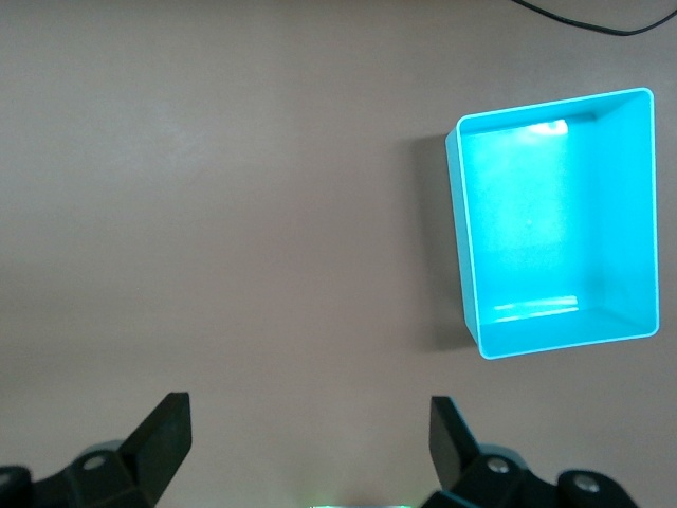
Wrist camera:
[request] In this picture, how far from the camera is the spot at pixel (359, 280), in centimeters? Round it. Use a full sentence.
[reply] The spot at pixel (359, 280) is at a depth of 64 centimeters.
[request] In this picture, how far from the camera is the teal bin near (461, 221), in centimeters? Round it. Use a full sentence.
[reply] The teal bin near (461, 221) is at a depth of 56 centimeters.
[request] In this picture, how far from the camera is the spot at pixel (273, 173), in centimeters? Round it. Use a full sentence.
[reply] The spot at pixel (273, 173) is at a depth of 61 centimeters.
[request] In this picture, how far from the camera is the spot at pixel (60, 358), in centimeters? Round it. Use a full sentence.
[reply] The spot at pixel (60, 358) is at a depth of 67 centimeters.
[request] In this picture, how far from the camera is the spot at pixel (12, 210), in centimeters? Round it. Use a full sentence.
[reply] The spot at pixel (12, 210) is at a depth of 63 centimeters.
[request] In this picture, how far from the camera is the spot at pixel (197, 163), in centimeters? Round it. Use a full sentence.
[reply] The spot at pixel (197, 163) is at a depth of 61 centimeters.
